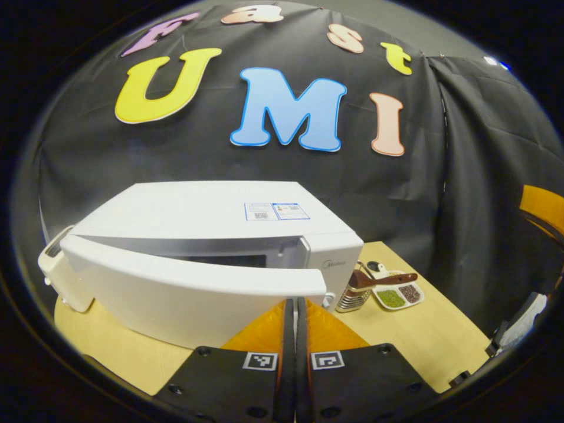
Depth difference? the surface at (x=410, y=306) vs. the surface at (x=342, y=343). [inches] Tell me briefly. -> Looks like 12.2 inches.
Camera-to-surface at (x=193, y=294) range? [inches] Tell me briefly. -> Approximately 4.8 inches.
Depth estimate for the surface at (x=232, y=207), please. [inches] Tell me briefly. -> 11.0 inches or so.
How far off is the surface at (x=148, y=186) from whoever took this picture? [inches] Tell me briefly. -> Maybe 14.1 inches.
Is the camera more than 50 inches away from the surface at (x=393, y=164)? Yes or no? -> no
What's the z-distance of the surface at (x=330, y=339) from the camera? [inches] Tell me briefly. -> It's 3.0 inches away.
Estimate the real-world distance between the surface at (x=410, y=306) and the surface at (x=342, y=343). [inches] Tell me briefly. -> 20.0 inches or so.
